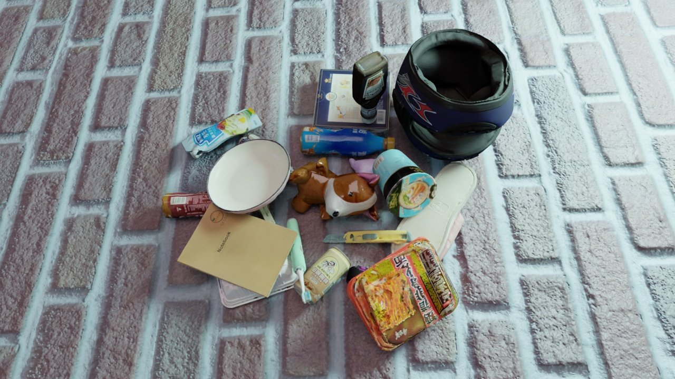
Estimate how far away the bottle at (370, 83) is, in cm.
105.6
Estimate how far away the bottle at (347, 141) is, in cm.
113.0
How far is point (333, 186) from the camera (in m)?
0.967
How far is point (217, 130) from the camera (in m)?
1.152
